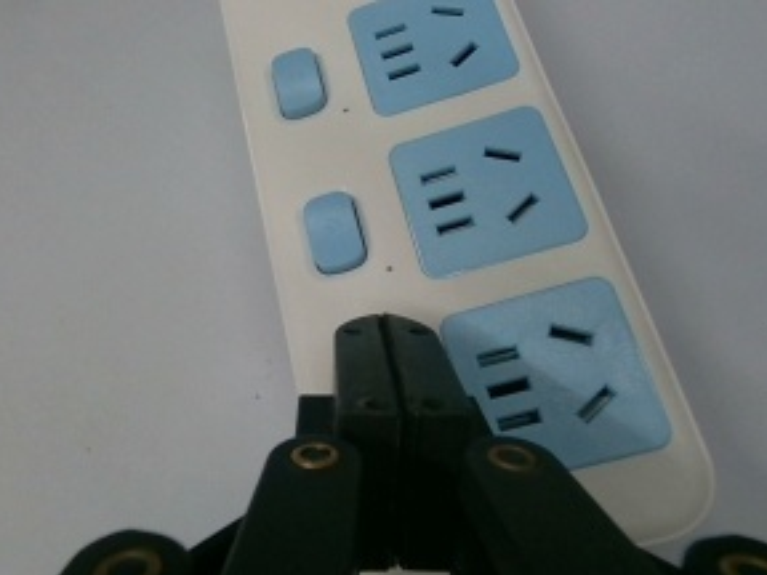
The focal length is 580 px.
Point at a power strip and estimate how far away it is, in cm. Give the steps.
Position in the image: (438, 224)
Edges: (288, 337), (601, 203)
Size in pixels = √((601 − 288)² + (337 − 203)²) = 340 px
Real size ≈ 7.0 cm
Depth = focal length × real size ÷ size in pixels = 580 × 7.0 ÷ 340 = 11.9 cm
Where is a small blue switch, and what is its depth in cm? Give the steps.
Position in the image: (296, 75)
Edges: (275, 89), (321, 78)
Size in pixels = √((321 − 275)² + (89 − 78)²) = 47 px
Real size ≈ 1.2 cm
Depth = focal length × real size ÷ size in pixels = 580 × 1.2 ÷ 47 = 14.8 cm
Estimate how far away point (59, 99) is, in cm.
19.4
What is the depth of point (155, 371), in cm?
15.7
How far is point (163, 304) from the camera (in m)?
0.16
